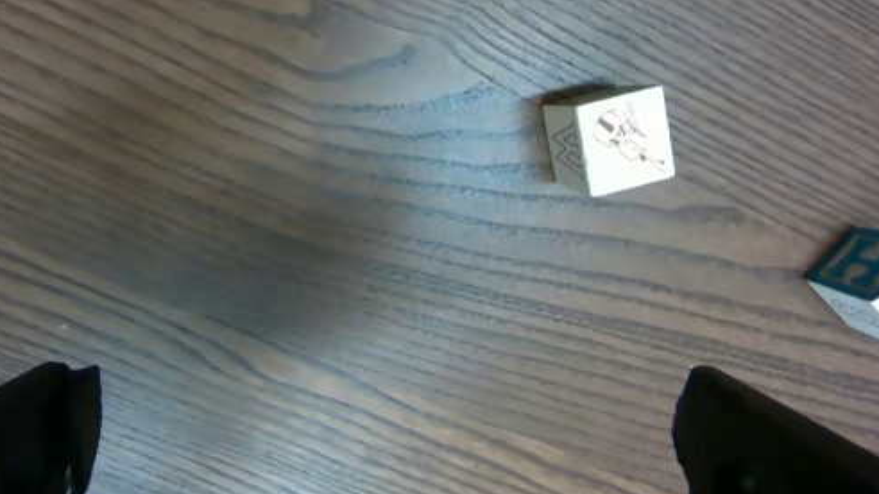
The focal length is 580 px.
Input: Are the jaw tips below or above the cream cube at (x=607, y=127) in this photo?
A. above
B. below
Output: B.
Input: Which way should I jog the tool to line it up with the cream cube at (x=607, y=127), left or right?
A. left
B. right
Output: B.
